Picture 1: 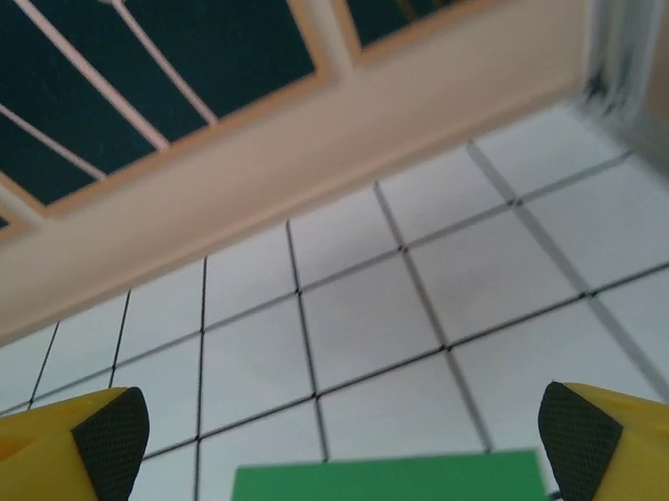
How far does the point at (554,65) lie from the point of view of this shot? It's roughly 0.409 m from the lens.
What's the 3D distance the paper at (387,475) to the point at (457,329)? I'd say 0.108 m.
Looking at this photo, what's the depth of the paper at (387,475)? Depth: 0.252 m.
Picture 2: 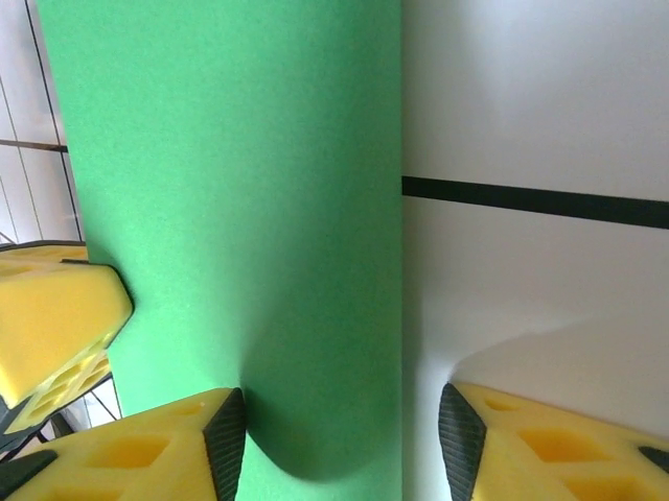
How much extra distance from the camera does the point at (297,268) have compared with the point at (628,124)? Just about 0.020 m.
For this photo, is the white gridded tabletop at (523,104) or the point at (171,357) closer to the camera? It looks like the white gridded tabletop at (523,104) is nearer.
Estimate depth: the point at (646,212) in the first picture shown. The point at (646,212) in the first picture shown sits about 0.296 m away.
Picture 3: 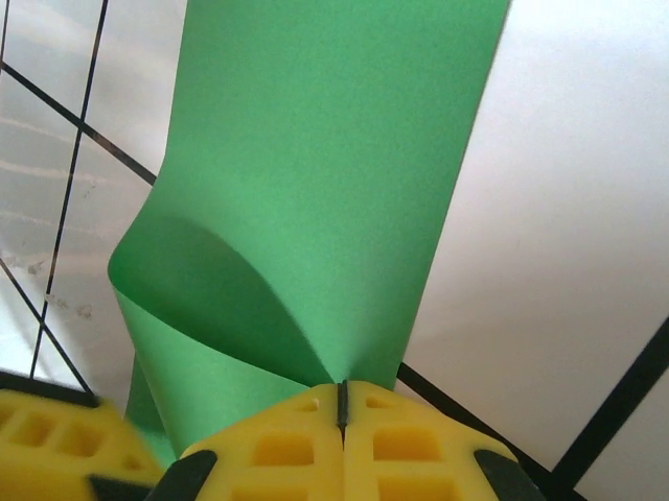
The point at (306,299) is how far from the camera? Estimated at 0.100 m.
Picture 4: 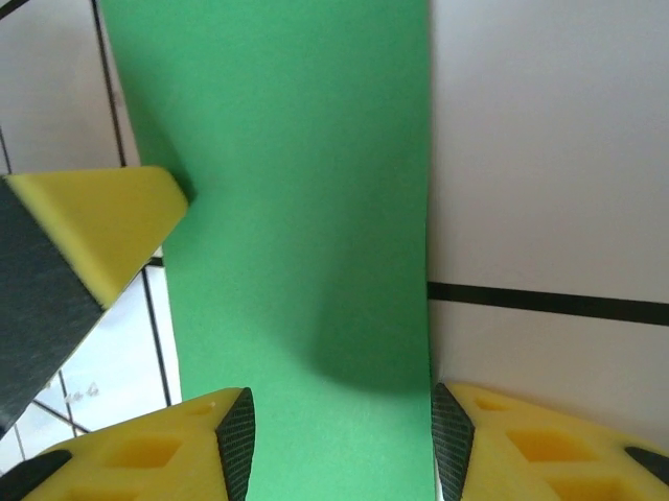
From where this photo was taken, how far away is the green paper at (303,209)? It's 0.104 m away.
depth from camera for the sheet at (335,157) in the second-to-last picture Roughly 0.094 m from the viewpoint.
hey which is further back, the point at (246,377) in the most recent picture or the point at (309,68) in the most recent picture The more distant is the point at (246,377) in the most recent picture.
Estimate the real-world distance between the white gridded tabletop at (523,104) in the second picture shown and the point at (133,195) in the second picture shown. They're about 0.088 m apart.
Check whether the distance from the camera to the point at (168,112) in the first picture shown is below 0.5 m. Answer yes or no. Yes
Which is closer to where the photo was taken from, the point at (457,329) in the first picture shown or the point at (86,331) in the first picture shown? The point at (457,329) in the first picture shown is in front.
